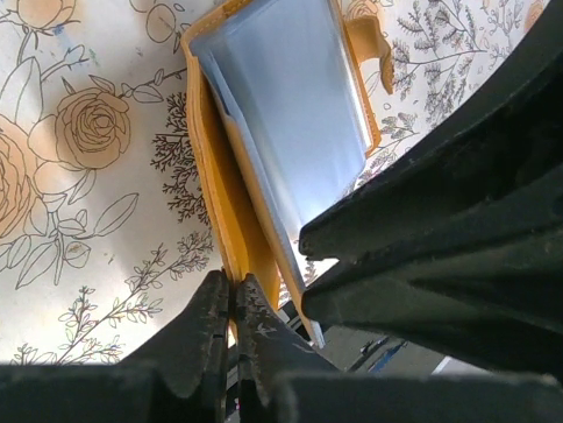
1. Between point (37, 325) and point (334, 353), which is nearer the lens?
Point (37, 325)
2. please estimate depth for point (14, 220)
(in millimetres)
Approx. 143 millimetres
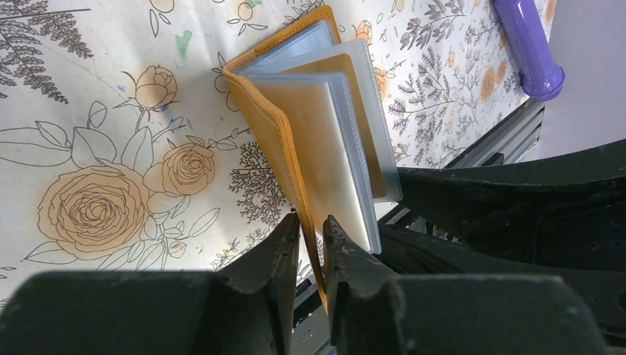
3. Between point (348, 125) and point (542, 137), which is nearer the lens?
Point (348, 125)
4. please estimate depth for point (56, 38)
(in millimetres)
Approx. 110 millimetres
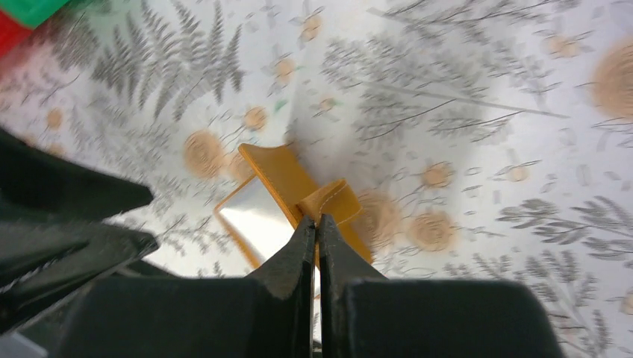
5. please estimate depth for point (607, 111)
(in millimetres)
Approx. 182 millimetres
